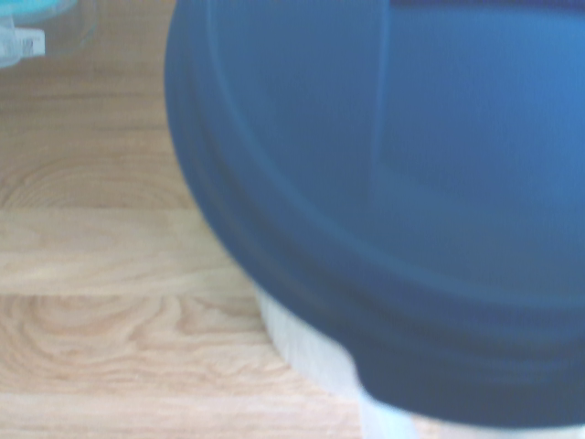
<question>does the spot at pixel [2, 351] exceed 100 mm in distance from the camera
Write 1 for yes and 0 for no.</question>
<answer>1</answer>
